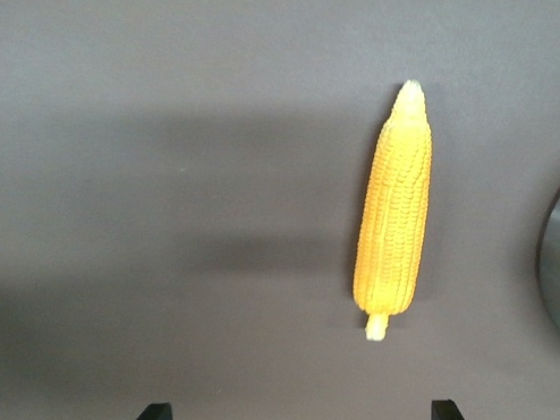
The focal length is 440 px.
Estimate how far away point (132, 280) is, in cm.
38.7
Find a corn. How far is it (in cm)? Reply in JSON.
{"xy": [396, 198], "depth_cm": 31.9}
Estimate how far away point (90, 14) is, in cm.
32.1
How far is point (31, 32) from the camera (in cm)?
32.6
